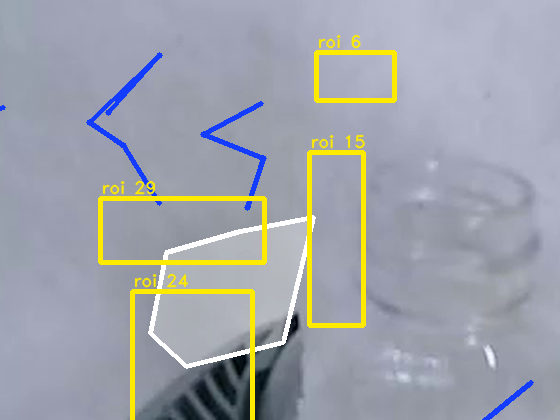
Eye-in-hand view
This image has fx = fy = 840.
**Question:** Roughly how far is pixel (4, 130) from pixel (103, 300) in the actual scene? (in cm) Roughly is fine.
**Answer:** 4 cm.

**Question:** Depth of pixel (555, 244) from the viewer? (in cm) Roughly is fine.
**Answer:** 16 cm.

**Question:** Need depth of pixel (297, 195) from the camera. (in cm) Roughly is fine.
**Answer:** 17 cm.

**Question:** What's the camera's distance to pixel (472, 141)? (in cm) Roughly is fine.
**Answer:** 16 cm.

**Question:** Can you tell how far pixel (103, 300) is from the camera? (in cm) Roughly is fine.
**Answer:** 18 cm.

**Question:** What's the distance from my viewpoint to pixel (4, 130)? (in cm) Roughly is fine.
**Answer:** 18 cm.

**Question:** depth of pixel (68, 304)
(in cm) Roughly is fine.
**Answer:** 18 cm.

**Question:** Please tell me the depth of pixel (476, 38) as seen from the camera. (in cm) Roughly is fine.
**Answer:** 16 cm.

